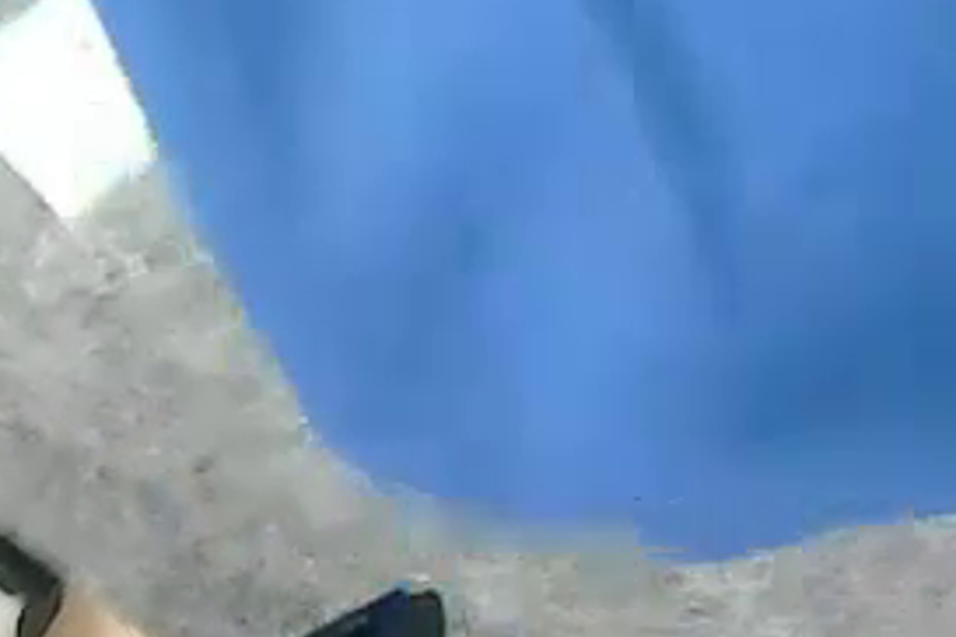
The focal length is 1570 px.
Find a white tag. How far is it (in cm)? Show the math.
Location: (57, 99)
Edges: (5, 25), (119, 185)
Size in the image = sqrt((119 - 5)**2 + (185 - 25)**2) = 196 px
Actual size ~ 2.2 cm
Distance = focal length * actual size / size in the image = 1570 * 2.2 / 196 = 17.6 cm
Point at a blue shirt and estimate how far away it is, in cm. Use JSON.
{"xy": [660, 40], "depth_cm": 16.1}
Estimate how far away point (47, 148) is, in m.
0.188
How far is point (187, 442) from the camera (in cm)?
21.1
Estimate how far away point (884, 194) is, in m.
0.162
